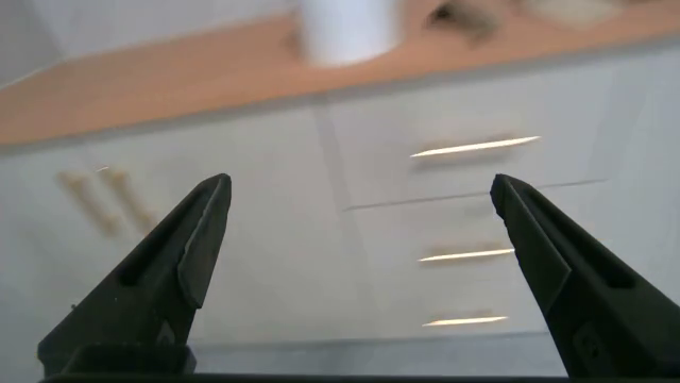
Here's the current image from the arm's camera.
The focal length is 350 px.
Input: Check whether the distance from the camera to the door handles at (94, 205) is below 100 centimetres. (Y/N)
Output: Y
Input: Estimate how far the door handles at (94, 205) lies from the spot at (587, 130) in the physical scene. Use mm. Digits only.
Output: 793
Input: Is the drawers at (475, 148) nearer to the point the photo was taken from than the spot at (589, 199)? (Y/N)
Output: Y
